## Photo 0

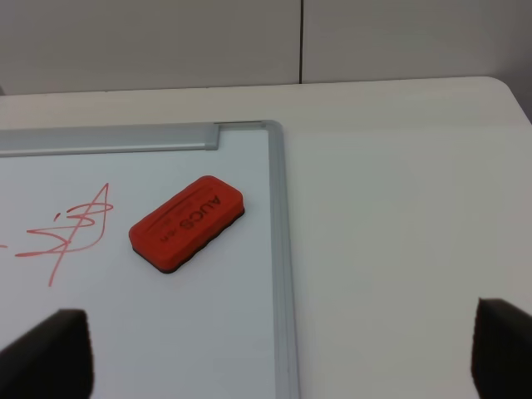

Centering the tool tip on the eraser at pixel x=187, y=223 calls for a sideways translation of 0.064 m to the left.
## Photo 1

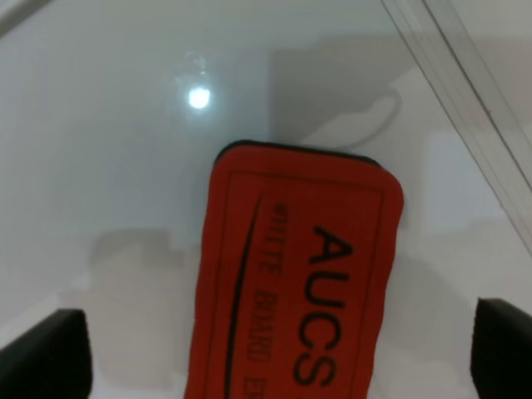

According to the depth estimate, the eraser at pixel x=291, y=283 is 0.158 m from the camera.
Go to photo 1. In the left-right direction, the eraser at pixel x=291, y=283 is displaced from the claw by 0.006 m to the right.
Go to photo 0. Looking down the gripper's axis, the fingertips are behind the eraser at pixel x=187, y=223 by 0.305 m.
